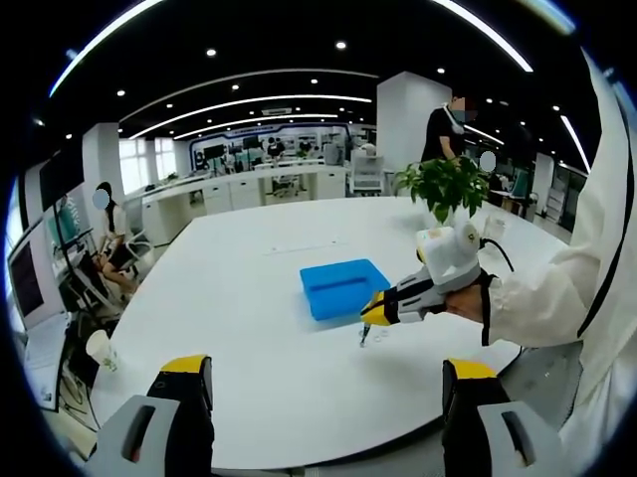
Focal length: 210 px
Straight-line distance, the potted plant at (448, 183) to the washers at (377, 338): 58 cm.
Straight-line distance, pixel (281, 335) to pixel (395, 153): 357 cm.
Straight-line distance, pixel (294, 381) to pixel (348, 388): 8 cm.
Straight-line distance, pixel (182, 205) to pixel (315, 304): 365 cm.
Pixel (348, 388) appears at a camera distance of 27 cm.
